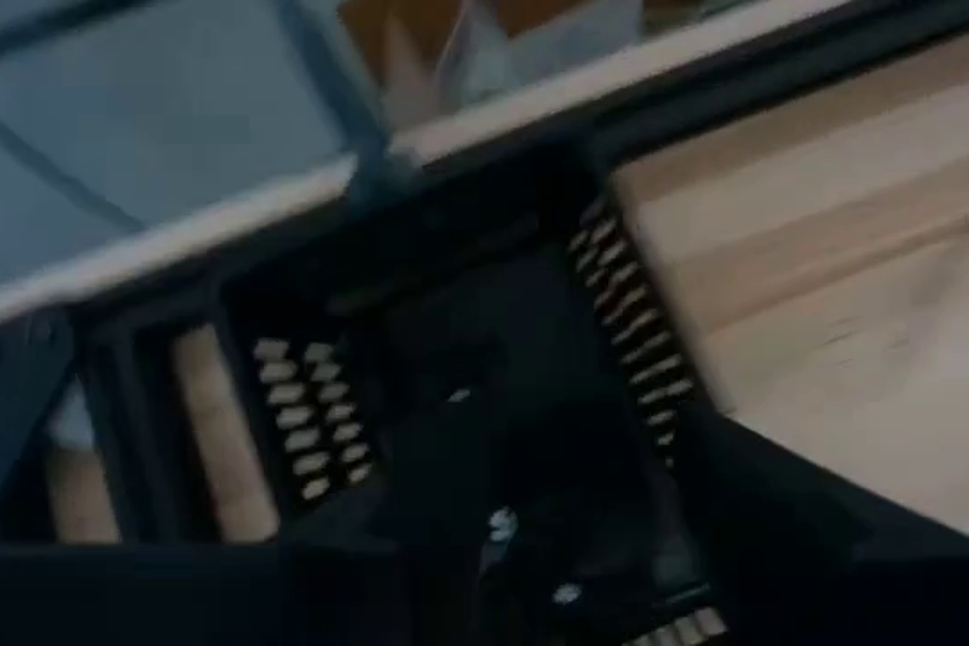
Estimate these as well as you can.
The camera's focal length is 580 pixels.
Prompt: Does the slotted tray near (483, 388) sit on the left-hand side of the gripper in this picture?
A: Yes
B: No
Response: A

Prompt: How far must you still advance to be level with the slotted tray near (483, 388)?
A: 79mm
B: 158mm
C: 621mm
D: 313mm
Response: A

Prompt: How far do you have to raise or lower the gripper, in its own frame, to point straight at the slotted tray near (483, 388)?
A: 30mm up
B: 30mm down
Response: B

